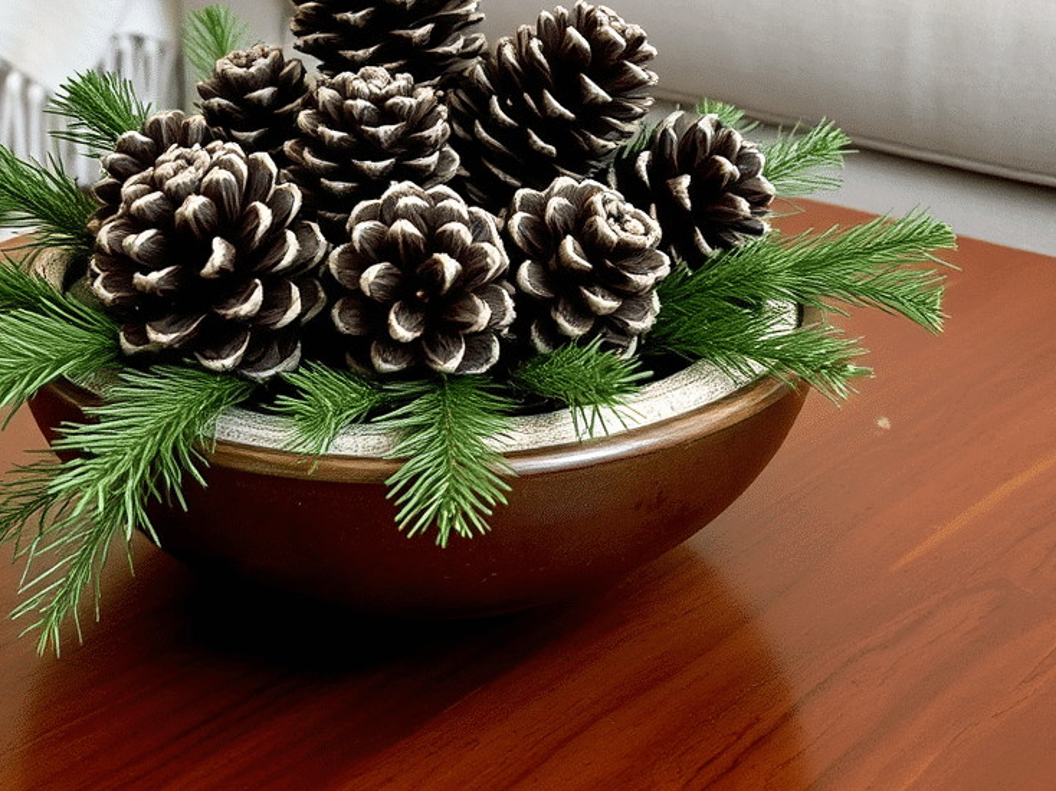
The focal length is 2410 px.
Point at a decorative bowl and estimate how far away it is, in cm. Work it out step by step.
Pixel: (522, 538)
Edges: (48, 436), (767, 462)
Span in the image = sqrt((767 - 48)**2 + (462 - 436)**2) = 719 px
Physical span ~ 28.8 cm
Depth = focal length * physical span / span in the image = 2410 * 28.8 / 719 = 96.5 cm
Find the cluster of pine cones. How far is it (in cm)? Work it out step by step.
Pixel: (412, 181)
Edges: (97, 213), (745, 143)
Span in the image = sqrt((745 - 97)**2 + (213 - 143)**2) = 652 px
Physical span ~ 27.5 cm
Depth = focal length * physical span / span in the image = 2410 * 27.5 / 652 = 101.6 cm
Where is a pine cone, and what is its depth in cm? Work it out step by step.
Pixel: (210, 261)
Edges: (135, 173), (298, 363)
Span in the image = sqrt((298 - 135)**2 + (363 - 173)**2) = 250 px
Physical span ~ 10.0 cm
Depth = focal length * physical span / span in the image = 2410 * 10.0 / 250 = 96.4 cm
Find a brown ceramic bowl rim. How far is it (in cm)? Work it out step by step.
Pixel: (510, 455)
Edges: (48, 391), (799, 391)
Span in the image = 799 - 48 = 751 px
Physical span ~ 29.7 cm
Depth = focal length * physical span / span in the image = 2410 * 29.7 / 751 = 95.3 cm
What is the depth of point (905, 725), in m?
0.981
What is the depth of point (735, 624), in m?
1.053
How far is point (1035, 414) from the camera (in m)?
1.245
